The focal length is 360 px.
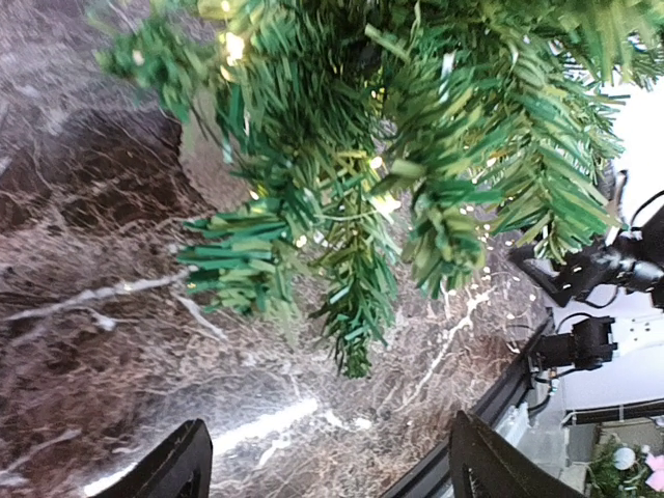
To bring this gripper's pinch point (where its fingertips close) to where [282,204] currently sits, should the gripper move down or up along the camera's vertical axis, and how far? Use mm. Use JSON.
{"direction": "up", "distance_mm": 67}

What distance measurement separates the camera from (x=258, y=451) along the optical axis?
0.576 ft

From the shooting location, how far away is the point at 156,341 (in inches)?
6.14

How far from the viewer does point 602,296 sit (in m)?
0.632

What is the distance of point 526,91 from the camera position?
8.8 cm

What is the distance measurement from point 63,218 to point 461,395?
0.375m

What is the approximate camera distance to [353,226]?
0.123m

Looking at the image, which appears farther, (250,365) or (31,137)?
(250,365)

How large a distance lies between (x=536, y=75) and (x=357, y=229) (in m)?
0.080

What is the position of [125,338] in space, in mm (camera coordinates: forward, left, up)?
(146, 93, -41)

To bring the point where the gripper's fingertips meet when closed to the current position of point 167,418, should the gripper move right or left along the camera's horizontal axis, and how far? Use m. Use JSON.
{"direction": "left", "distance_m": 0.078}

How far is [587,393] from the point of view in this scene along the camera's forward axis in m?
0.658

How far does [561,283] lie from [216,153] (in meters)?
0.308

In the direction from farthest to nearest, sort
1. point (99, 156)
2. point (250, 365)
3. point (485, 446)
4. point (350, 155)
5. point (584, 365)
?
point (584, 365)
point (250, 365)
point (99, 156)
point (350, 155)
point (485, 446)

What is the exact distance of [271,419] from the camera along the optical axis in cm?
18.7

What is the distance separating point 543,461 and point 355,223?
2.337 feet

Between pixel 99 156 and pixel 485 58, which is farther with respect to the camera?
pixel 99 156

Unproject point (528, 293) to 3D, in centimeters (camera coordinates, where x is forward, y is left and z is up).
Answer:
(58.6, -38.3, -8.0)

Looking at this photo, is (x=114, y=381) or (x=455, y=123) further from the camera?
(x=114, y=381)

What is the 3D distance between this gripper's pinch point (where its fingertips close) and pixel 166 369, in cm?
10.1

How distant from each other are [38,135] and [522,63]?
207 millimetres

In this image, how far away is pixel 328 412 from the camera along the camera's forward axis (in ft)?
0.709

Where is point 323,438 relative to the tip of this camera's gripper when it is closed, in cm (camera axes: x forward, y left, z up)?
(11.6, 0.2, -6.7)

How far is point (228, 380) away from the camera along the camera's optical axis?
177 mm

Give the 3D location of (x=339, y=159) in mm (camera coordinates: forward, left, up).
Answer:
(117, -6, 30)

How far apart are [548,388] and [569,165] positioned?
0.649 m

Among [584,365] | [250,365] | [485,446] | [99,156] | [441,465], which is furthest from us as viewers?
[584,365]
